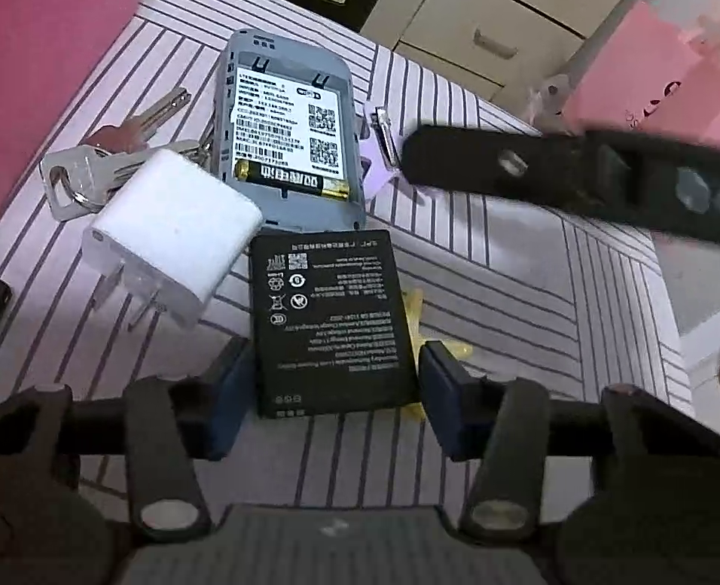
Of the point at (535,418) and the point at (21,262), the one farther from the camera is the point at (21,262).
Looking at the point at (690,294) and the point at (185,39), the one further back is the point at (690,294).
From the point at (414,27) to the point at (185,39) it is 856 millimeters.
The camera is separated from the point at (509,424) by 92 millimeters.
